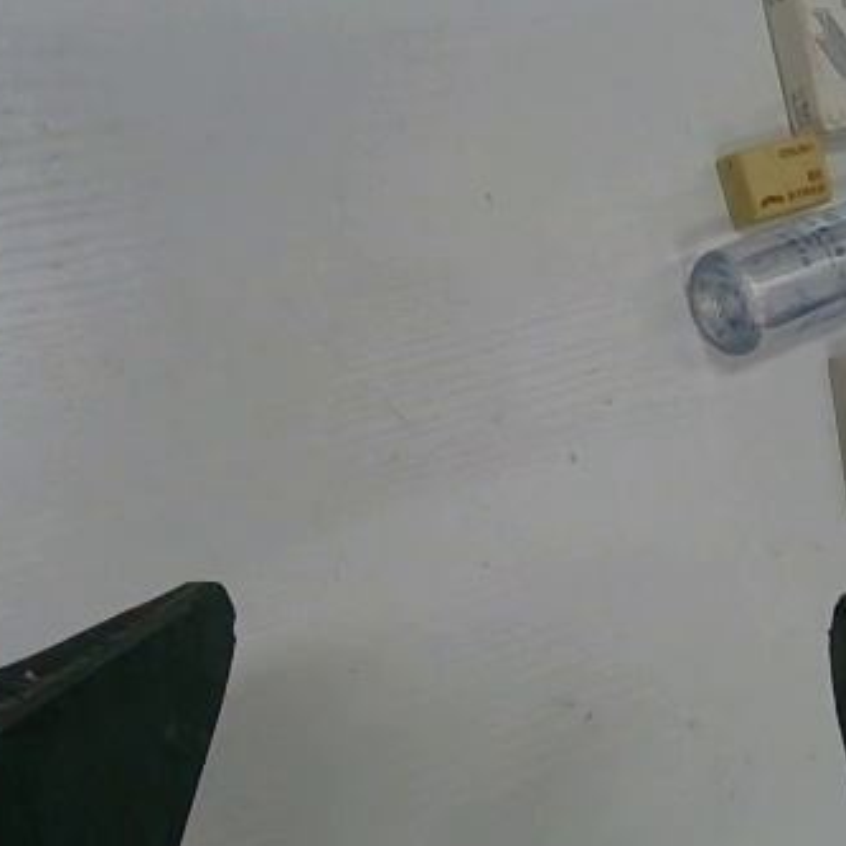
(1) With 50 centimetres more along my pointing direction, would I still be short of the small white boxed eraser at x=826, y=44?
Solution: no
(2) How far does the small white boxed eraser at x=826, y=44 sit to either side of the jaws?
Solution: 9 centimetres to the right
